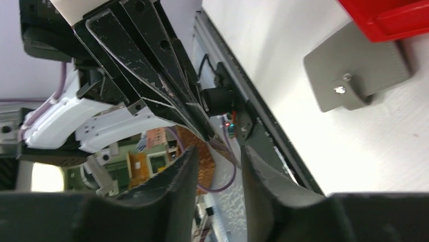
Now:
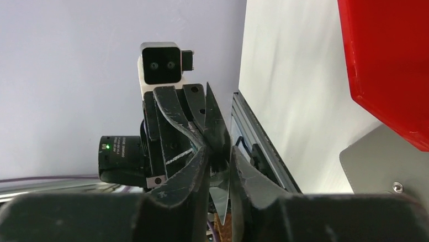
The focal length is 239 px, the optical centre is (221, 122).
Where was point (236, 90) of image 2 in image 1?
[199, 8]
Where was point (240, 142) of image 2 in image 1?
[205, 62]
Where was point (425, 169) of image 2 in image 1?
[369, 60]
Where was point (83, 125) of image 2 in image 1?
hidden
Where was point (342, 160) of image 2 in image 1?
[305, 64]
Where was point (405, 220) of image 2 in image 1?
on the gripper
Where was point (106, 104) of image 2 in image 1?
hidden
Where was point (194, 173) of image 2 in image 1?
on the gripper
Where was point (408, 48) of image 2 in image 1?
out of view
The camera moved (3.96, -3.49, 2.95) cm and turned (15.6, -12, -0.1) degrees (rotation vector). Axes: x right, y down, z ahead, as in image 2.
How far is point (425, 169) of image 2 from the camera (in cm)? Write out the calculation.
Same point in image 1: (369, 60)
Lens distortion: small
Without the rotation = (369, 60) rotated by (-15.6, 12, 0.1) degrees = (442, 122)
Disparity in y = 122 − 169 = -47 px
Pixels from centre = 122 − 122 = 0 px
Depth = (focal length × move down − pixels from centre × move ahead) / disparity = (239 × (-3.49) − 0 × 2.95) / (-47) = (-834.11 − 0) / (-47) = -834.11 / (-47) = 17.7 cm
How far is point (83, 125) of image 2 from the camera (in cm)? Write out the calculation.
Same point in image 1: hidden, so can't triangulate
Estimated depth ≈ 65.9 cm
